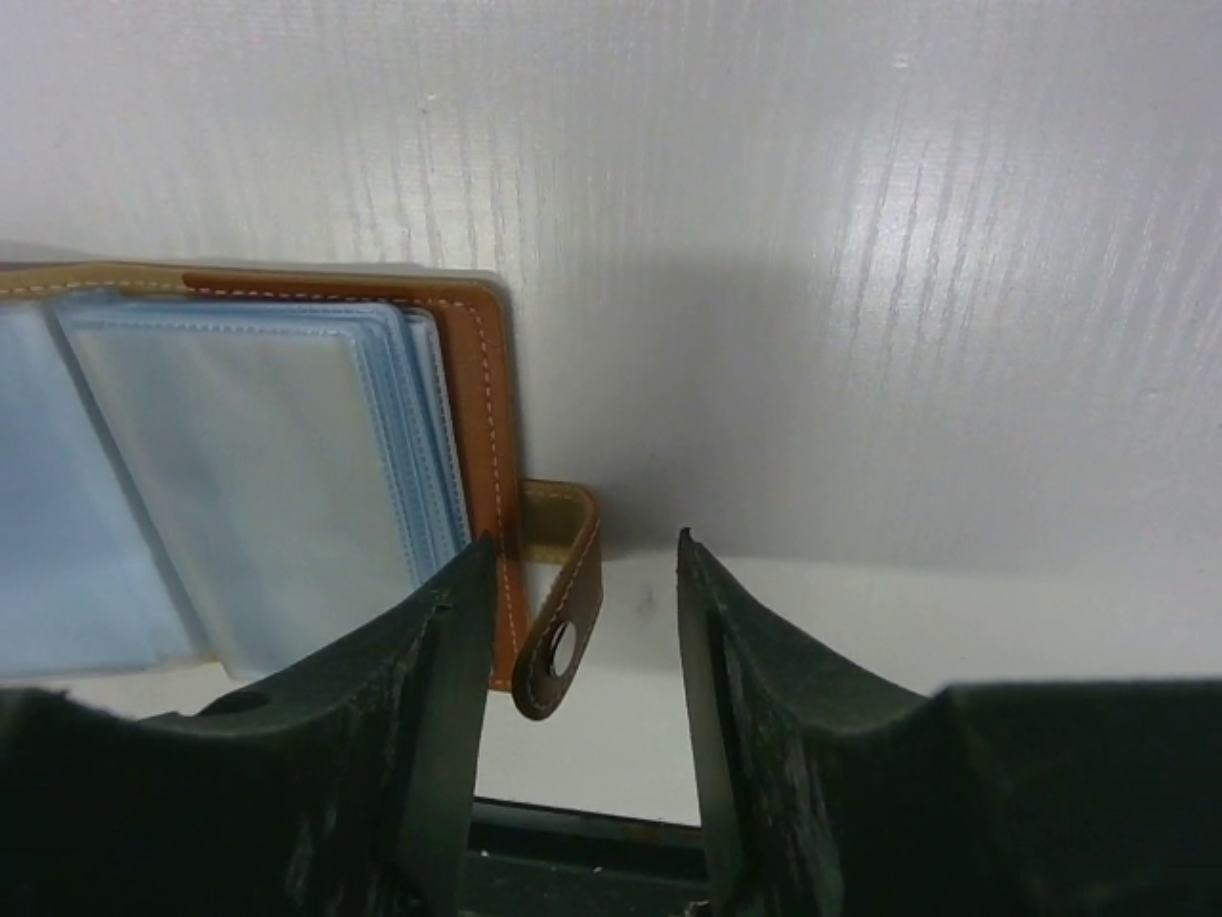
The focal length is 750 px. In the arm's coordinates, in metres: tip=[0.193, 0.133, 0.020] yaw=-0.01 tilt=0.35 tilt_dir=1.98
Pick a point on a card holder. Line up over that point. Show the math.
Card holder: at (537, 520)
Spot straight below the gripper: (585, 561)
Error right in the picture ≈ -0.011 m
Error up in the picture ≈ 0.004 m
Picture right, in the arm's axes = (cos(yaw), sin(yaw)) = (cos(-0.01), sin(-0.01)) = (1.000, -0.010)
Picture up, in the arm's axes = (-sin(yaw), cos(yaw)) = (0.010, 1.000)
Move = error right * picture right + error up * picture up = -0.011 * (1.000, -0.010) + 0.004 * (0.010, 1.000) = (-0.011, 0.004) m
Goal = tip + move = (0.193, 0.133) + (-0.011, 0.004) = (0.182, 0.137) m
Length of the move = sqrt((-0.011)^2 + 0.004^2) = 0.012 m
Lined up to begin with (within 0.02 m)? 0.012 < 0.02, so yes
